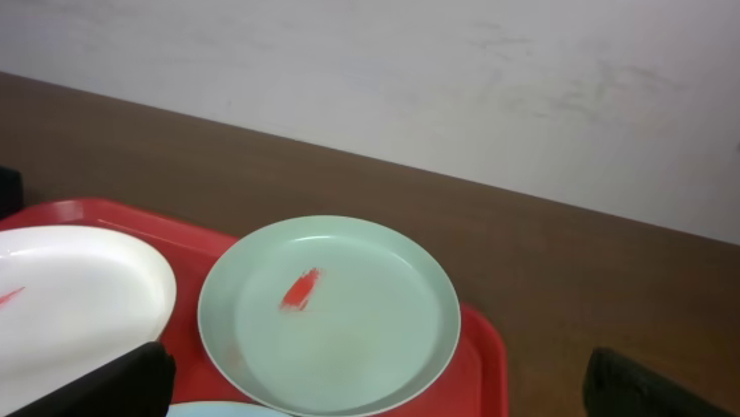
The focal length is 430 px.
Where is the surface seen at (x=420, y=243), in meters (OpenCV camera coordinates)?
(0.054, 0.037, 0.459)

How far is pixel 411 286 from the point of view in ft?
1.18

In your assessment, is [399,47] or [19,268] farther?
[399,47]

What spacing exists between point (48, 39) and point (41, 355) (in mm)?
591

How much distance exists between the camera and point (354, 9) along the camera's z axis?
1.830 ft

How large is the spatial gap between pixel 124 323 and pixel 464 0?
49.9cm

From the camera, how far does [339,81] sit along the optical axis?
60.3 centimetres

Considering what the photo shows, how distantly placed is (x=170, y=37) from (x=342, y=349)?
1.763 feet

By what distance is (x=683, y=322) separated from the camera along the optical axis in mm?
408

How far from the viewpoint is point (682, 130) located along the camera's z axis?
54.9 centimetres

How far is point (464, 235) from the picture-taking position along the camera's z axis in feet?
1.60

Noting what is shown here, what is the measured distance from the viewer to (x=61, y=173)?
46.5cm

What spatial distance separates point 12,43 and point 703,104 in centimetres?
98.8

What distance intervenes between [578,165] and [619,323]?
270 mm

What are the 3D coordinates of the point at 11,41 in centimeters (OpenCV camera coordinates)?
(-55.3, -25.7, 66.6)

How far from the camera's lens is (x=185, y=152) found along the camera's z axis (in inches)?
21.94

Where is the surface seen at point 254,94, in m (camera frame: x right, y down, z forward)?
(-0.170, -0.167, 0.635)

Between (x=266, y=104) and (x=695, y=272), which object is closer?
(x=695, y=272)

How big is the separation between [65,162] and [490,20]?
1.734ft

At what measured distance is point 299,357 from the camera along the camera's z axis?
296 millimetres

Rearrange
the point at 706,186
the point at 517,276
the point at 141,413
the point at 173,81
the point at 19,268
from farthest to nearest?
the point at 173,81, the point at 706,186, the point at 517,276, the point at 19,268, the point at 141,413

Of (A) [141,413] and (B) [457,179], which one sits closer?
(A) [141,413]

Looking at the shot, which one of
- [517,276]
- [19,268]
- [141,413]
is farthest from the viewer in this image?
[517,276]
